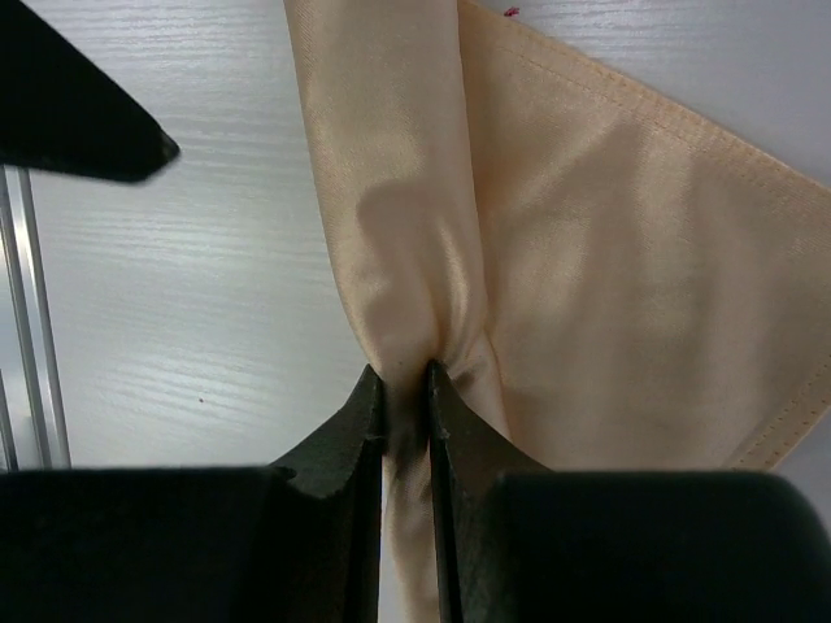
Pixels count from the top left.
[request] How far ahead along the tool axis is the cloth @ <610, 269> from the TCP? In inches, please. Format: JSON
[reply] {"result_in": 0.6}
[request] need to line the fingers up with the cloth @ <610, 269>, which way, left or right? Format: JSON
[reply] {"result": "right"}
